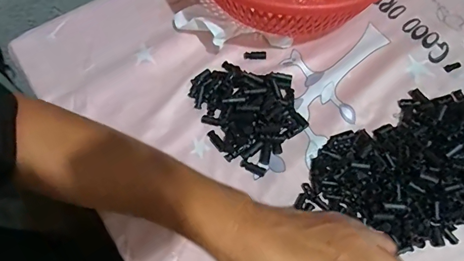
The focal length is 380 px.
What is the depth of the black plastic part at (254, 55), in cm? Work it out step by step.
Edge pixels: (243, 55), (266, 55)
Actual size ≈ 2.7 cm
Apparent size = 266 - 243 = 23 px
Distance from the camera = focal length × actual size / apparent size = 380 × 2.7 / 23 = 44.6 cm
